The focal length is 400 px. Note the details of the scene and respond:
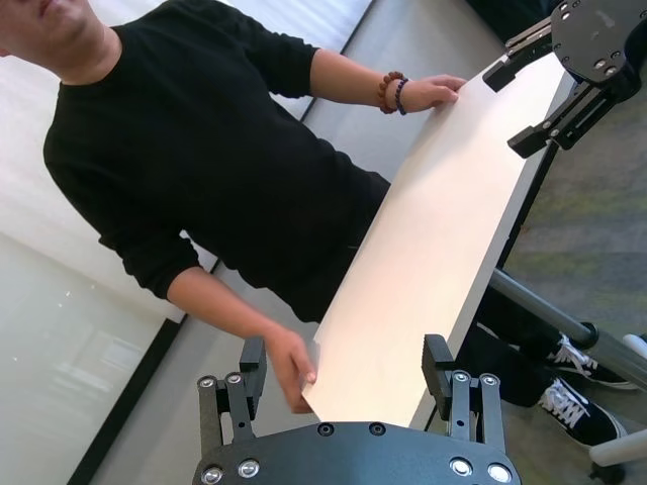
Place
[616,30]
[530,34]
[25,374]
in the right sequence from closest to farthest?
[616,30] < [530,34] < [25,374]

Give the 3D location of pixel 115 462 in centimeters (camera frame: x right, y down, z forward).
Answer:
(-62.7, 66.6, 121.3)

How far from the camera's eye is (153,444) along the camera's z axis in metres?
1.25

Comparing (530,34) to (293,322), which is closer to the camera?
(530,34)

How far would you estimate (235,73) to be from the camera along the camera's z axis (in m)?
0.71

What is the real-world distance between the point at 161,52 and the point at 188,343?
0.90 meters

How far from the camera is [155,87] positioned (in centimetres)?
66.6

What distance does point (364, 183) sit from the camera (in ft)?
2.90

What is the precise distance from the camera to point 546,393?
0.99 meters

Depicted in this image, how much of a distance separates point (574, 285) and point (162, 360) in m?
1.33

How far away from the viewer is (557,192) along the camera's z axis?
1.54 m

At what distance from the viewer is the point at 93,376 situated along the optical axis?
120.0 cm

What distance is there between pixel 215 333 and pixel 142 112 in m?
0.82

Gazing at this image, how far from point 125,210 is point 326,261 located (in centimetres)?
40.1

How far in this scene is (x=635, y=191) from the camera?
123.1 centimetres

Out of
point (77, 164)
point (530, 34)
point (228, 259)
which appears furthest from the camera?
point (228, 259)

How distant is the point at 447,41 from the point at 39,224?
5.195 ft

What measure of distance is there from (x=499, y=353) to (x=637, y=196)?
0.74 meters

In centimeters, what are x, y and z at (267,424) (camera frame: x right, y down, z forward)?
(-17.6, 60.9, 134.9)

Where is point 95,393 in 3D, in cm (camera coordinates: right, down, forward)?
(-68.2, 44.9, 120.1)

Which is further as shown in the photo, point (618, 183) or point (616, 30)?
point (618, 183)

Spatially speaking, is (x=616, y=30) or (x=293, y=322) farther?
(x=293, y=322)

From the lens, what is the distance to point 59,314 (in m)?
1.18
